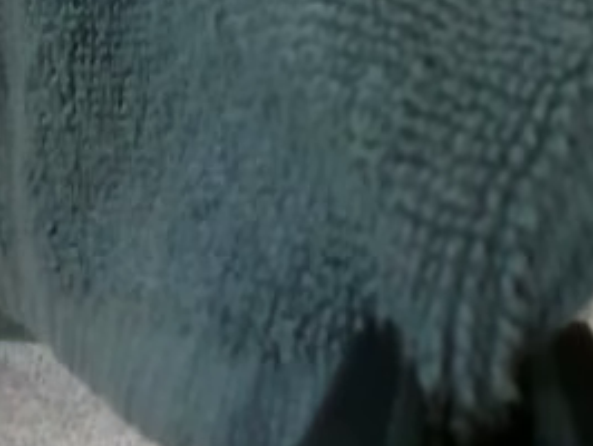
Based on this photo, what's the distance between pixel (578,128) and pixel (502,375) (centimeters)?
2.4
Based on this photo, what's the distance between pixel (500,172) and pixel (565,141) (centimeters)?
0.6
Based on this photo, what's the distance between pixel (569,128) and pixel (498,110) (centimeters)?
0.7
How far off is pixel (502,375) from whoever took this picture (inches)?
4.1
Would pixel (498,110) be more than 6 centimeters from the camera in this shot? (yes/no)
yes
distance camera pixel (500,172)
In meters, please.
0.114
